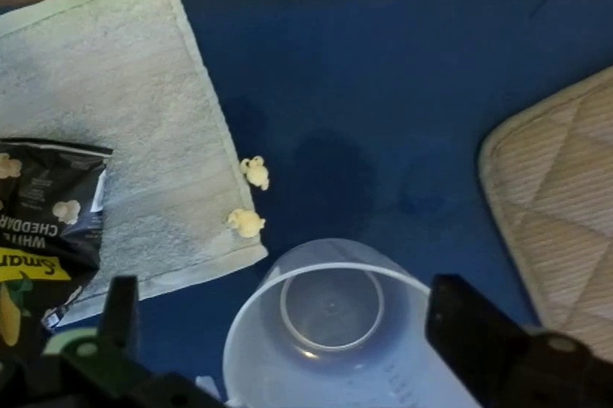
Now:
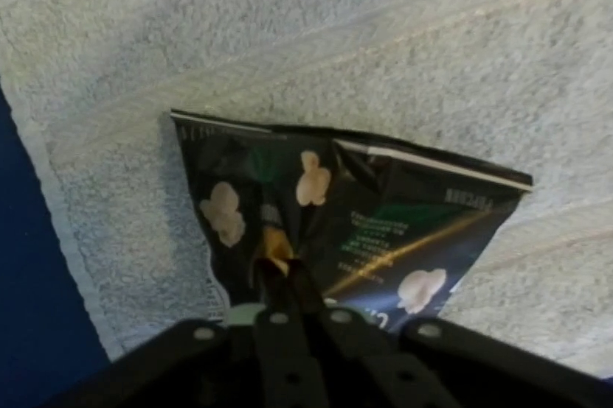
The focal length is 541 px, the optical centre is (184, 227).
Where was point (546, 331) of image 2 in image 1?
[177, 250]
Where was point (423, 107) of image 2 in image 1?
[93, 133]
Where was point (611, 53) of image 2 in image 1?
[181, 104]
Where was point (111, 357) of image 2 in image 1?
out of view
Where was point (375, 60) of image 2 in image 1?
[67, 111]
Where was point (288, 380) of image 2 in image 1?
on the gripper
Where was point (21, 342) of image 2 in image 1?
out of view
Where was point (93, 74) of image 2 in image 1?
out of view
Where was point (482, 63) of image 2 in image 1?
[118, 111]
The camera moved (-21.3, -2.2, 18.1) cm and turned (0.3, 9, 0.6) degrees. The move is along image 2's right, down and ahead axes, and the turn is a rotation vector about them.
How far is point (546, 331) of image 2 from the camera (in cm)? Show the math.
In image 1: (177, 250)
Lens distortion: small
With the camera's turn undone = (177, 250) rotated by (-0.3, -9, -0.6) degrees = (91, 254)
Parallax in x = 91 − 546 = -455 px
Pixels from centre = 91 − 184 = -93 px
Depth = (focal length × move right − pixels from centre × move ahead) / parallax = (541 × (-21.3) − (-93) × 18.1) / (-455) = (-11523.3 − (-1683.3)) / (-455) = -9840 / (-455) = 21.6 cm
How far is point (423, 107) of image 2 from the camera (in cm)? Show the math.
In image 1: (93, 133)
Lens distortion: small
With the camera's turn undone = (93, 133) rotated by (-0.3, -9, -0.6) degrees = (2, 134)
Parallax in x = 2 − 423 = -421 px
Pixels from centre = 2 − 184 = -182 px
Depth = (focal length × move right − pixels from centre × move ahead) / parallax = (541 × (-21.3) − (-182) × 18.1) / (-421) = (-11523.3 − (-3294.2)) / (-421) = -8229.1 / (-421) = 19.5 cm
